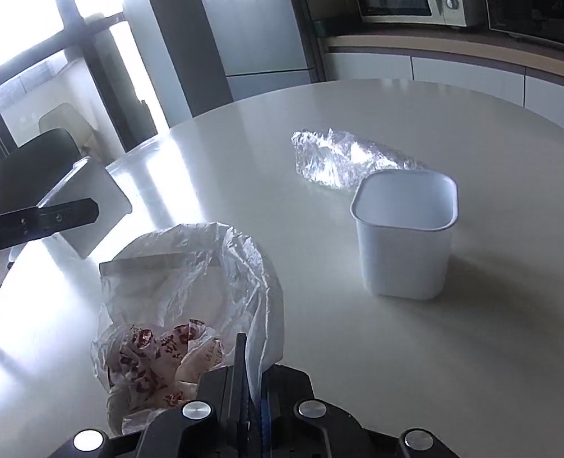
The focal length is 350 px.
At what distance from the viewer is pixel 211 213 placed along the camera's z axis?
0.336 m

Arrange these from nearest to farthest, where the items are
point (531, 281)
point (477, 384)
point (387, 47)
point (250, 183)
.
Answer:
point (477, 384), point (531, 281), point (250, 183), point (387, 47)

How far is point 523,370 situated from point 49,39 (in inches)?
85.41

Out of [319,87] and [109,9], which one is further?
[109,9]

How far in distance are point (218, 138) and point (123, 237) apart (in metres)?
0.239

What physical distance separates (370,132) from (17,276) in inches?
18.93

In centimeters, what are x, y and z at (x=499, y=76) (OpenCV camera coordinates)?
(64.4, -45.8, 79.5)

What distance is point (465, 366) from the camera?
0.519 ft

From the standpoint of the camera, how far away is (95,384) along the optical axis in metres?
0.196

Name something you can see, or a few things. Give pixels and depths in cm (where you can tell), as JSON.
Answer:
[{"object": "crumpled clear plastic wrapper", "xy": [343, 158]}, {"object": "thin white plastic bag", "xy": [197, 292], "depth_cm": 14.5}]

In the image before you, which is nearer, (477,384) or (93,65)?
(477,384)

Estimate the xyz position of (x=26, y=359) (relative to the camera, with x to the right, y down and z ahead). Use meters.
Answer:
(-0.222, 0.110, 0.224)

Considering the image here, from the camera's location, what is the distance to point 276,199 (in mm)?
328

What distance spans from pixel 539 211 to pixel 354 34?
1.114 meters

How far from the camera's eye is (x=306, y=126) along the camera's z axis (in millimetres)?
467

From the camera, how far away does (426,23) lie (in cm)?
99.5

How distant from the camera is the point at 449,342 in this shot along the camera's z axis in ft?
0.566

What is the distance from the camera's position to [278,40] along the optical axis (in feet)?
4.045
